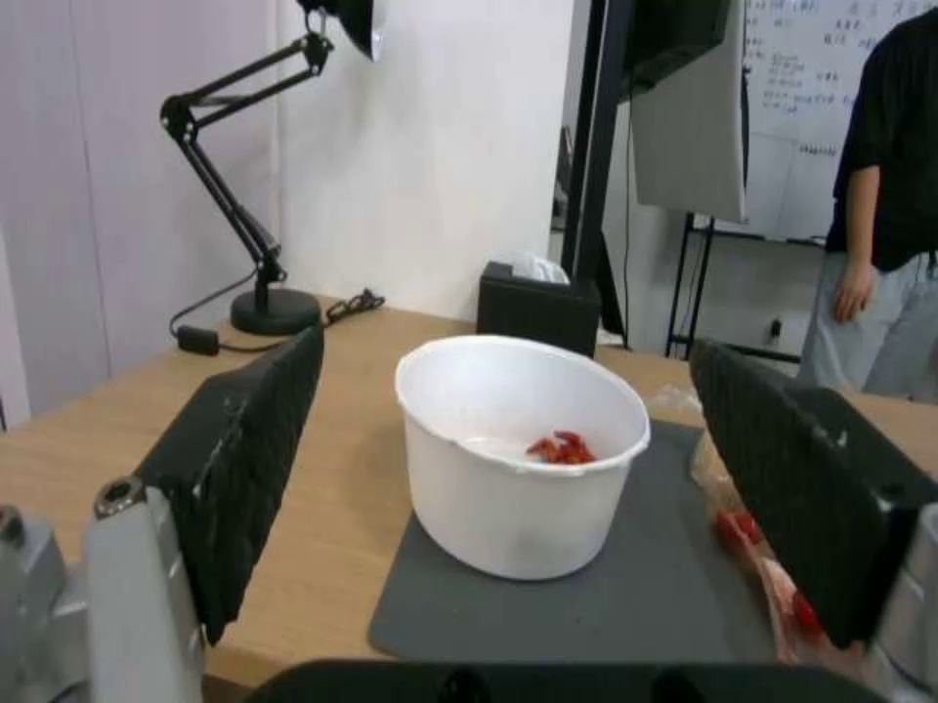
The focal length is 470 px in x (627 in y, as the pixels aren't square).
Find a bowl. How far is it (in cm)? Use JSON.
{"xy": [516, 516], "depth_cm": 36.5}
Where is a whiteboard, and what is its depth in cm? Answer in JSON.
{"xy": [809, 47], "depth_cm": 235.0}
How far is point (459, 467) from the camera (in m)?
0.367
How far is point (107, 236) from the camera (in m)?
1.002
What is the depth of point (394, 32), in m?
0.854
